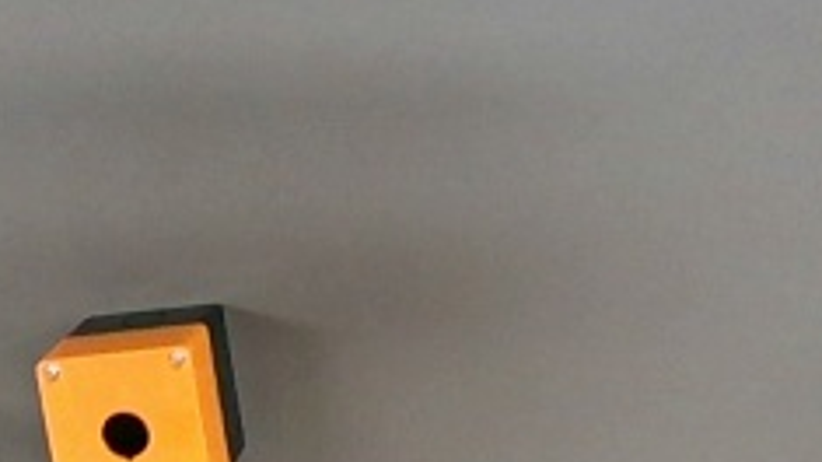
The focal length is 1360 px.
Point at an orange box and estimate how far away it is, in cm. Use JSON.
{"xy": [141, 393], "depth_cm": 61.3}
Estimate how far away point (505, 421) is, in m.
0.677
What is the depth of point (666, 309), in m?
0.667
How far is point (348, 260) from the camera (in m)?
0.667
